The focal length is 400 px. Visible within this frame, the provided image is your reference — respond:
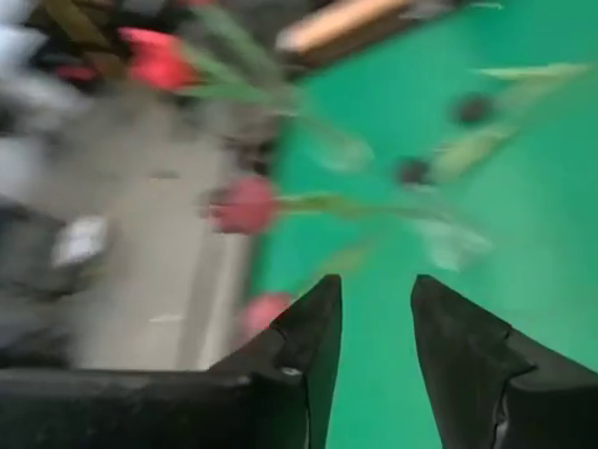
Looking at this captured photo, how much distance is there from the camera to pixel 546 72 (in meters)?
0.487

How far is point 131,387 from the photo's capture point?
3.7 centimetres

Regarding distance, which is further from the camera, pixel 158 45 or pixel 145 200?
pixel 145 200

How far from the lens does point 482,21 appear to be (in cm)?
59.1

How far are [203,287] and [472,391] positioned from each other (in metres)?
2.131

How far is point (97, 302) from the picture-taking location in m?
2.694

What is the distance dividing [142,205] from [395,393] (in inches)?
109.77

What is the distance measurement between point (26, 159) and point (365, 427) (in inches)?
169.40

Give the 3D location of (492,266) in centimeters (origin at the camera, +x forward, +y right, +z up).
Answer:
(42.8, 21.4, -4.6)

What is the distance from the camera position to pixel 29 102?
3.724 metres

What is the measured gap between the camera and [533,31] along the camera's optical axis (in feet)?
1.718

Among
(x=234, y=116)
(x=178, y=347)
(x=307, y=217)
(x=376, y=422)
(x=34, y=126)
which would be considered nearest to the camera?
(x=376, y=422)

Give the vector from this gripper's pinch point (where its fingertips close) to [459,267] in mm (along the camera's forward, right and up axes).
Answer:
(343, 166, -29)

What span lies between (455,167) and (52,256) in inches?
128.75

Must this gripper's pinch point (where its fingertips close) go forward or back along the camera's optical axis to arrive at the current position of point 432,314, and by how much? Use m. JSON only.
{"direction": "back", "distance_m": 0.026}

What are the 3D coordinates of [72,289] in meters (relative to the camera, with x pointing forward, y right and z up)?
(2.936, -1.572, -0.459)

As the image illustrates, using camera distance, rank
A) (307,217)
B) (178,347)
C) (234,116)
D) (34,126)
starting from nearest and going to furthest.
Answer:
(307,217)
(178,347)
(234,116)
(34,126)

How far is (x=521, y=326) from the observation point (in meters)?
0.384

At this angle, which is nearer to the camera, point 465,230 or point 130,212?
point 465,230

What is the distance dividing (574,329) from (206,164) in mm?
2494

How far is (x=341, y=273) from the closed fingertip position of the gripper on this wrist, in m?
0.450

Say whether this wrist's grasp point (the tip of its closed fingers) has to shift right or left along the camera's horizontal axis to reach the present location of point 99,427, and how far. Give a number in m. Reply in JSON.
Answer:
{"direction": "left", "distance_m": 0.038}

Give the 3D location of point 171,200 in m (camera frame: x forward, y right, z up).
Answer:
(2.716, -0.828, 0.158)

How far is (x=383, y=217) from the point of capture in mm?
551

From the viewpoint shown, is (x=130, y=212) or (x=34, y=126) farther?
(x=34, y=126)

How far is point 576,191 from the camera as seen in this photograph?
0.407 metres
